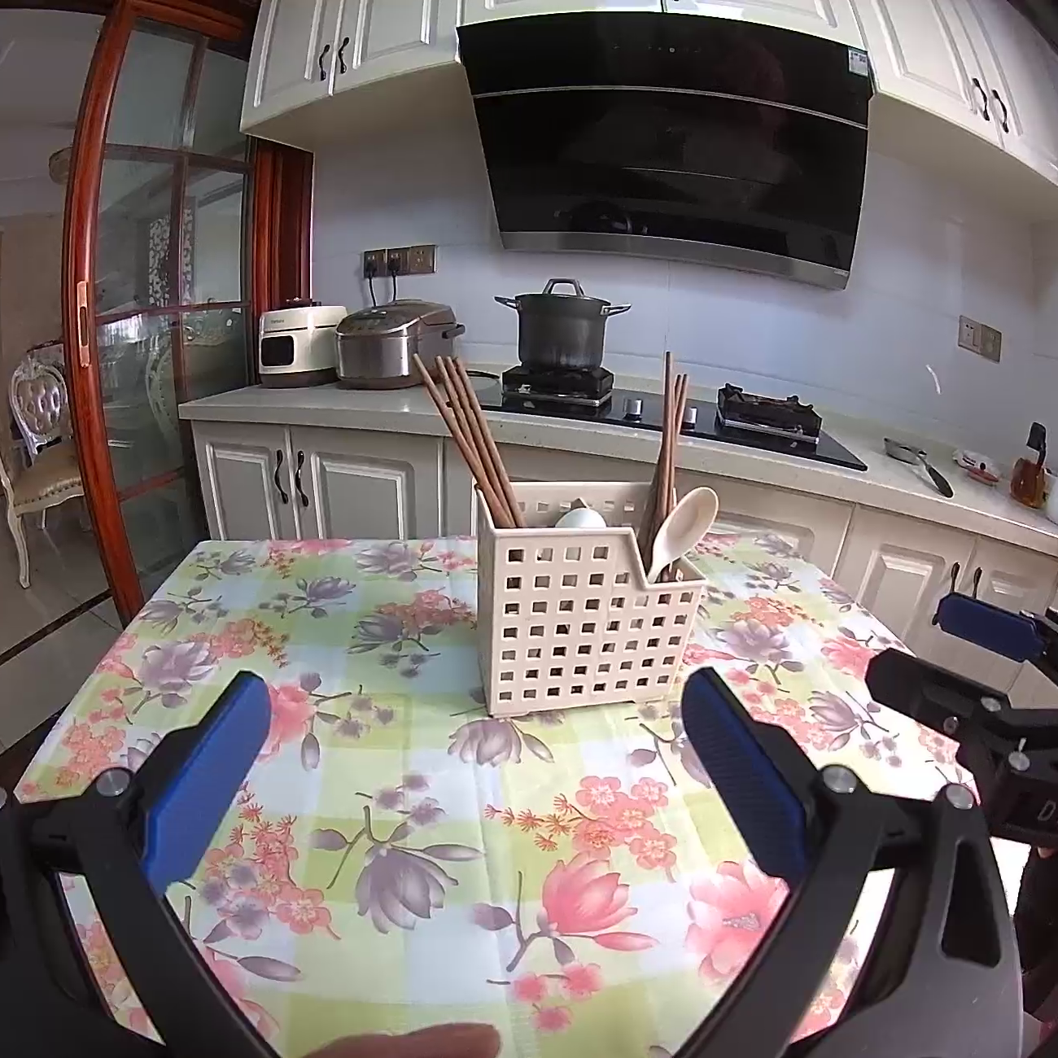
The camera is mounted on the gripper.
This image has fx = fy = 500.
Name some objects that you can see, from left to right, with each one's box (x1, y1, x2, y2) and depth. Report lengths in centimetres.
1. white rice cooker: [258, 301, 348, 387], 120.5 cm
2. silver rice cooker: [336, 299, 465, 388], 111.2 cm
3. brown wooden chopstick: [437, 356, 515, 527], 34.4 cm
4. beige plastic utensil basket: [478, 482, 707, 716], 30.6 cm
5. black gas stove: [478, 368, 868, 470], 84.8 cm
6. black cooking pot: [495, 278, 631, 369], 96.1 cm
7. brown wooden chopstick: [636, 351, 672, 570], 35.2 cm
8. beige spoon: [647, 487, 719, 583], 33.3 cm

